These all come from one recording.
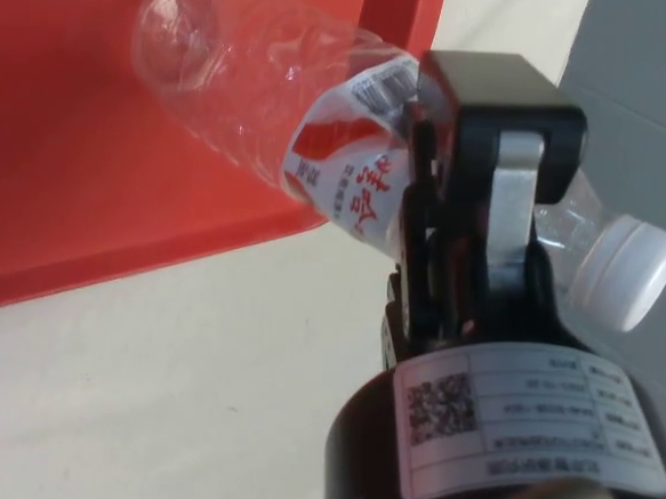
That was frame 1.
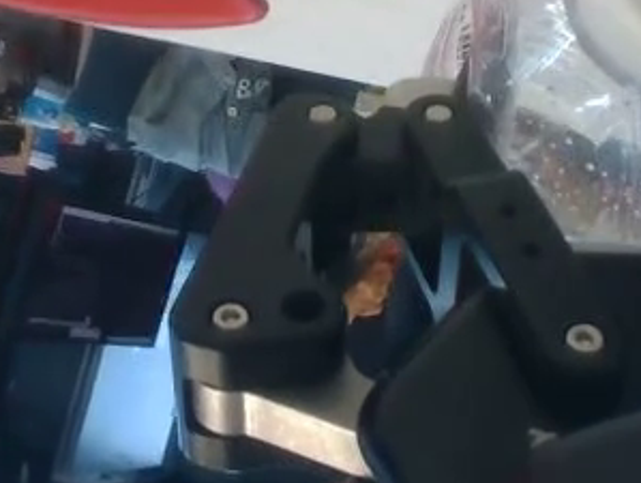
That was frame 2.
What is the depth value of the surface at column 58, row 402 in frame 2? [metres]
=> 4.976 meters
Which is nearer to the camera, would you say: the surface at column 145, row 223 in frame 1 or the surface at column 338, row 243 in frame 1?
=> The surface at column 145, row 223 in frame 1
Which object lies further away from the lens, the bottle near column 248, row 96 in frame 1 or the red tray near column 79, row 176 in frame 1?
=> The red tray
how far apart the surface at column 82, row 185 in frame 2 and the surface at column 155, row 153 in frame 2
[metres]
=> 1.024 meters
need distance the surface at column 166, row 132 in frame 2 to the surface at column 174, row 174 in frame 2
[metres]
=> 1.188 meters
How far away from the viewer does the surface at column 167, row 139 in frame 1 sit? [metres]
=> 0.359 meters
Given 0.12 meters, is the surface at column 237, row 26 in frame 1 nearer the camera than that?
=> No
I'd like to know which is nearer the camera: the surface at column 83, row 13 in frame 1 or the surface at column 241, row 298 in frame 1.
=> The surface at column 83, row 13 in frame 1
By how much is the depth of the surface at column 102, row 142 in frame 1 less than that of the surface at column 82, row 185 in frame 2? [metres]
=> 2.863 meters
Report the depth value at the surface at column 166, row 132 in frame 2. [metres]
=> 2.184 meters
